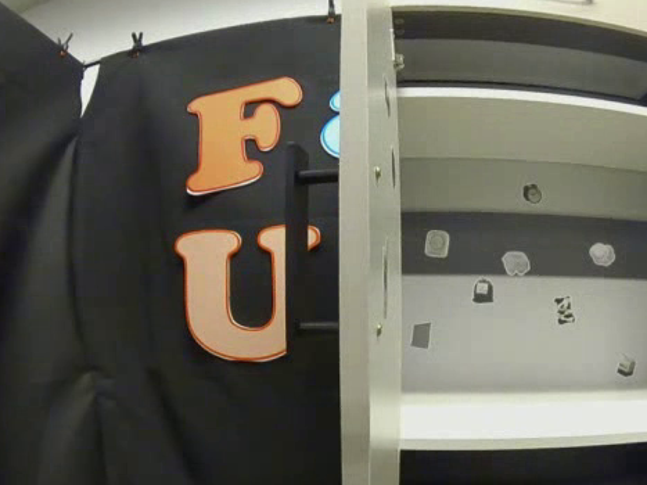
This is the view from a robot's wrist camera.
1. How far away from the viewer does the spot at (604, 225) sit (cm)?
I'd estimate 72.1 cm.
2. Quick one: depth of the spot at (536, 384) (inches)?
Its depth is about 27.3 in.
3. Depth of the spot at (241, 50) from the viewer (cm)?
That's 116.2 cm.
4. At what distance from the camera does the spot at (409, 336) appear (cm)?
Somewhere near 75.3 cm.
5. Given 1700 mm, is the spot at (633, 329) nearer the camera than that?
yep
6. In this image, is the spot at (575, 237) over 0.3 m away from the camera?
yep
